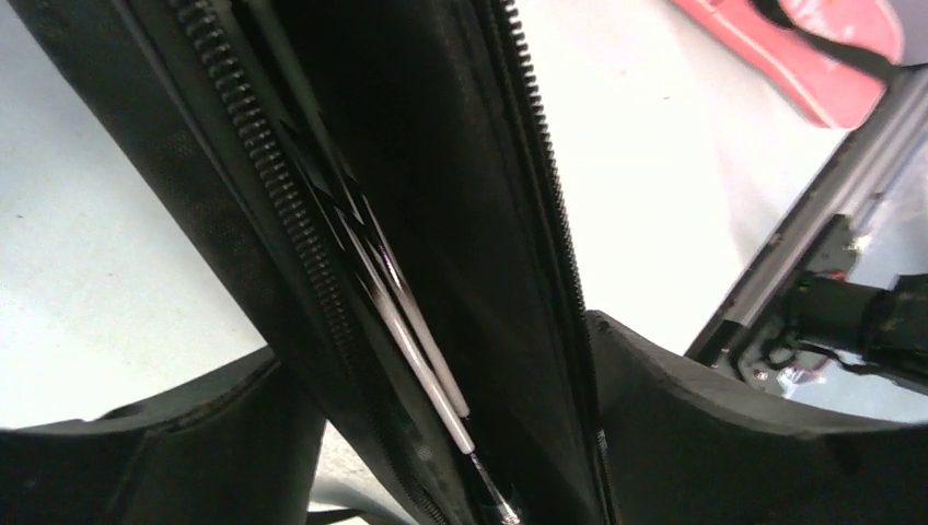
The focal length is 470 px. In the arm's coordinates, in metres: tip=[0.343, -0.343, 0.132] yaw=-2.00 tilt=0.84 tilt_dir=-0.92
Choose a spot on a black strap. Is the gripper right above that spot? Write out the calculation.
Black strap: at (851, 55)
Spot straight below the gripper: (461, 320)
Gap right in the image: about 0.383 m
Gap up in the image: about 0.144 m
Image right, in the arm's axes = (cos(yaw), sin(yaw)) = (cos(-2.00), sin(-2.00)) = (-0.416, -0.909)
Image up, in the arm's axes = (-sin(yaw), cos(yaw)) = (0.909, -0.416)
Move = gap right * image right + gap up * image up = 0.383 * (-0.416, -0.909) + 0.144 * (0.909, -0.416) = (-0.028, -0.408) m
Goal = tip + move = (0.343, -0.343) + (-0.028, -0.408) = (0.315, -0.751) m
Distance to move = sqrt((-0.028)^2 + (-0.408)^2) = 0.409 m
Lined up (within 0.02 m)? 0.409 >= 0.02, so no
